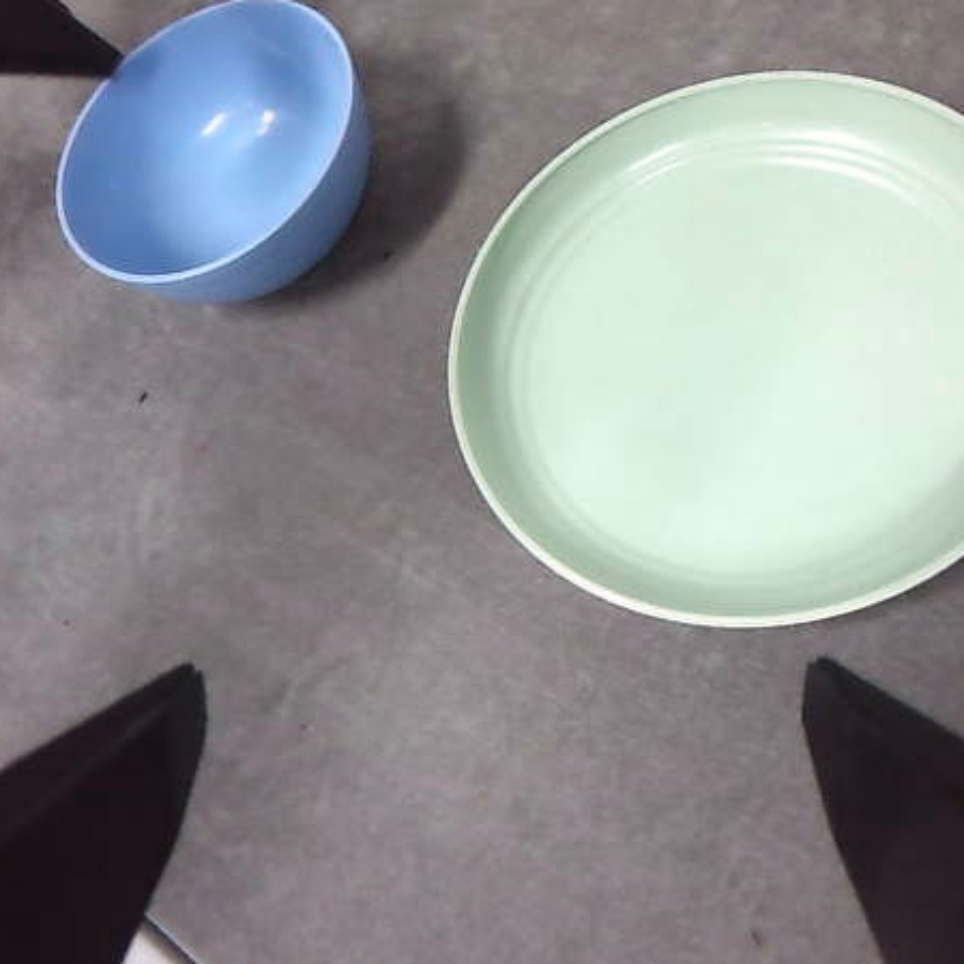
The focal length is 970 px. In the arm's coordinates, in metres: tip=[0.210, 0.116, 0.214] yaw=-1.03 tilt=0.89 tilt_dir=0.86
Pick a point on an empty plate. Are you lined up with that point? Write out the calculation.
Empty plate: at (767, 344)
Going straight down, the gripper lands at: (731, 835)
Gap right in the image ~ 0.029 m
Gap up in the image ~ 0.157 m
Image right, in the arm's axes = (cos(yaw), sin(yaw)) = (cos(-1.03), sin(-1.03)) = (0.515, -0.857)
Image up, in the arm's axes = (-sin(yaw), cos(yaw)) = (0.857, 0.515)
Move = gap right * image right + gap up * image up = 0.029 * (0.515, -0.857) + 0.157 * (0.857, 0.515) = (0.149, 0.056) m
Target = tip + move = (0.210, 0.116) + (0.149, 0.056) = (0.359, 0.172) m
Distance to move = sqrt(0.149**2 + 0.056**2) = 0.159 m
Lined up (within 0.02 m)? 0.159 >= 0.02, so no
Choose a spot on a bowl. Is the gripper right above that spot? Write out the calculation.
Bowl: at (220, 153)
Going straight down, the gripper lands at: (731, 835)
Gap right in the image ~ -0.193 m
Gap up in the image ~ 0.285 m
Image right, in the arm's axes = (cos(yaw), sin(yaw)) = (cos(-1.03), sin(-1.03)) = (0.515, -0.857)
Image up, in the arm's axes = (-sin(yaw), cos(yaw)) = (0.857, 0.515)
Move = gap right * image right + gap up * image up = -0.193 * (0.515, -0.857) + 0.285 * (0.857, 0.515) = (0.145, 0.312) m
Target = tip + move = (0.210, 0.116) + (0.145, 0.312) = (0.355, 0.428) m
Distance to move = sqrt(0.145**2 + 0.312**2) = 0.344 m
Lined up (within 0.02 m)? 0.344 >= 0.02, so no
